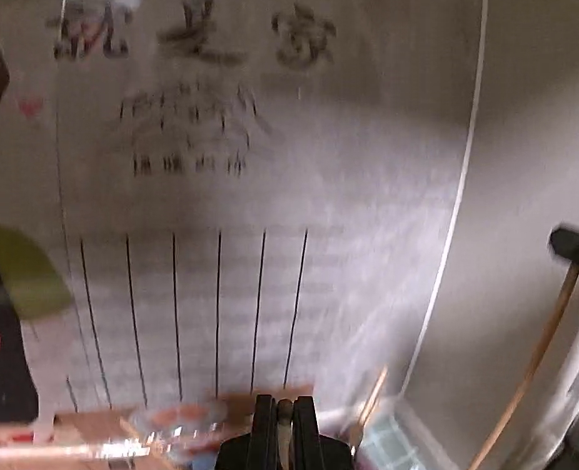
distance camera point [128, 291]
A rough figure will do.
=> 32 cm
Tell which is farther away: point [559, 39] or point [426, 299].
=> point [426, 299]
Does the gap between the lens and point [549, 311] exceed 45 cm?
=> no
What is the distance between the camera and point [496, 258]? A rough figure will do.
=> 36 cm
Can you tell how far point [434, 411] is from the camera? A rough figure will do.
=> 44 cm
